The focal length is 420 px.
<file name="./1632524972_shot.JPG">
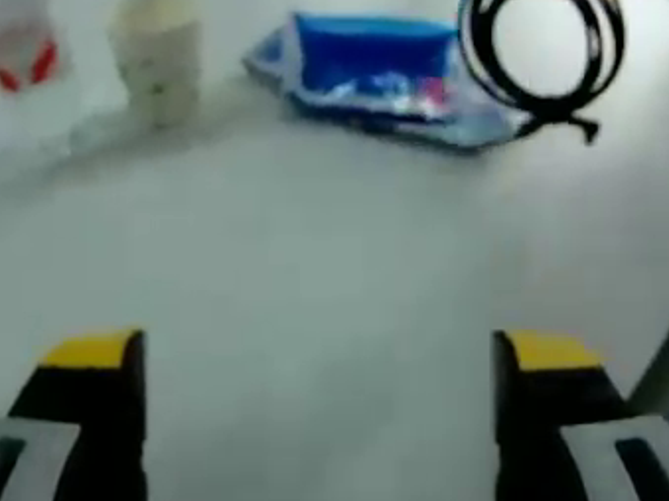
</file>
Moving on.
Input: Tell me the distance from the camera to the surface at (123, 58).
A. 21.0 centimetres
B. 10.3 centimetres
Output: A
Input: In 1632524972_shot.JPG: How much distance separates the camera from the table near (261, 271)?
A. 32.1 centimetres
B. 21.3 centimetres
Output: B
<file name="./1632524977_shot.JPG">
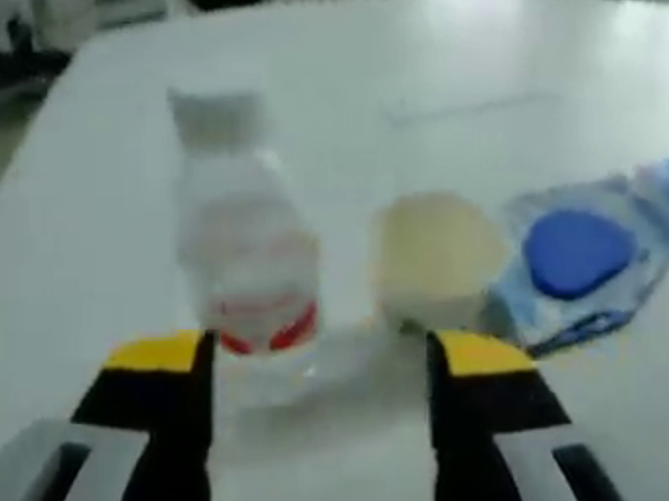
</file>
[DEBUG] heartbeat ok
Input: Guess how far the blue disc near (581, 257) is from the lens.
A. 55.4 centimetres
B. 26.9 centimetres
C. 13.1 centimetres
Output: B
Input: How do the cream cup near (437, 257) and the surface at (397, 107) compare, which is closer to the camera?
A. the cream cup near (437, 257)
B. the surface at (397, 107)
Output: A
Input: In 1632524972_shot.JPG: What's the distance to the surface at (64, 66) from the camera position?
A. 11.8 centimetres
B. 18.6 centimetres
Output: B
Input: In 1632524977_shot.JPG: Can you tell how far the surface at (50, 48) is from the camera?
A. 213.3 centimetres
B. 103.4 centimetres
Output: A
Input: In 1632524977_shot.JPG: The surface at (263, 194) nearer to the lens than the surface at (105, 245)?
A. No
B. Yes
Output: B
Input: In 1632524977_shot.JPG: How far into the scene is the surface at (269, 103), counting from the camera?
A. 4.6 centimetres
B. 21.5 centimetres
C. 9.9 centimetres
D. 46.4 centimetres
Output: D
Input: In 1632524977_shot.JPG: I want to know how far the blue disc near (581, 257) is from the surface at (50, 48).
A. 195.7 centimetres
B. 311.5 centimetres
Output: B
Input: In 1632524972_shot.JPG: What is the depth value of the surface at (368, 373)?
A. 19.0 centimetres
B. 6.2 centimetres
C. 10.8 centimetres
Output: A
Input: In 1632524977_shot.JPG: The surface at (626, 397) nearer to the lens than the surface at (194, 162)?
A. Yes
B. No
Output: B
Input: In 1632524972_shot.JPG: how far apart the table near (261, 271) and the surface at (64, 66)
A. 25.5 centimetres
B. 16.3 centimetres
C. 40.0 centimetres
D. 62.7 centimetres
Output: B
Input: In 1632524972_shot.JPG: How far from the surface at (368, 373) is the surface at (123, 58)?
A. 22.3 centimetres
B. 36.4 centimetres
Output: A
